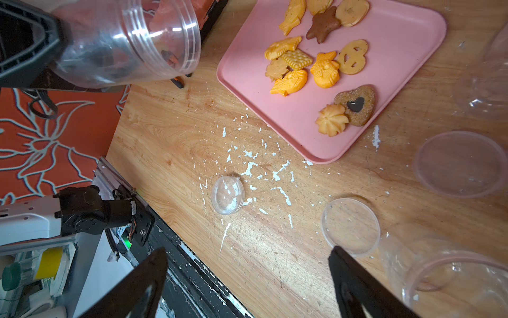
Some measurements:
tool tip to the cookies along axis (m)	0.25
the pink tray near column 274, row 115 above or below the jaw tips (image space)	above
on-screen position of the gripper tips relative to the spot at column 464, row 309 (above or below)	above
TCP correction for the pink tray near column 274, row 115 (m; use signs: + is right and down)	+0.04, -0.01
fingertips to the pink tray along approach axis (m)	0.24
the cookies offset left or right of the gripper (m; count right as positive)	+0.10
